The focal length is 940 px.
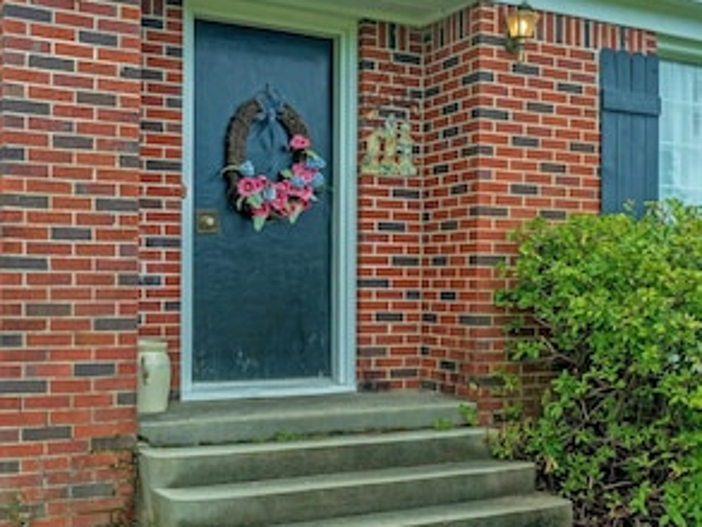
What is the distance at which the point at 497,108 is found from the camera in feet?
17.2

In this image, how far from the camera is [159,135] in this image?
5008 mm

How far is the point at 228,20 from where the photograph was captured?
5313 millimetres

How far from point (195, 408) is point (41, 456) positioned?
0.91 metres

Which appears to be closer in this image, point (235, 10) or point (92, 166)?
point (92, 166)

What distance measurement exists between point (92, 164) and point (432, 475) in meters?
2.10

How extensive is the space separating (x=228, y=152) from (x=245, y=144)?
0.11m

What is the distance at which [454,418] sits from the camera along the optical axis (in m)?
4.95

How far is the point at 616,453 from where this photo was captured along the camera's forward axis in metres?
4.55

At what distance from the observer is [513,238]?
518cm

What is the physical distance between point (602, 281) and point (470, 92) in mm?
1377

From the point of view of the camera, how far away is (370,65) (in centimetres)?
561

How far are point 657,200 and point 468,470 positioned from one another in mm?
2444

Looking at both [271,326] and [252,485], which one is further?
[271,326]

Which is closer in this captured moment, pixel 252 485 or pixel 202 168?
pixel 252 485

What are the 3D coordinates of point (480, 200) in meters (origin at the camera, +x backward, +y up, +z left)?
(-5.16, 0.35, -0.72)

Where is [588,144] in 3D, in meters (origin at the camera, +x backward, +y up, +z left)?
(-5.55, 0.70, -1.41)

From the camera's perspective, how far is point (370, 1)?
5.32 meters

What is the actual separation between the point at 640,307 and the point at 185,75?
2.66 m

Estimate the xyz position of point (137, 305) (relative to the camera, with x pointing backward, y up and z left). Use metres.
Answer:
(-4.43, -0.20, 0.99)

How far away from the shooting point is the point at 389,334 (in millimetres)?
5573
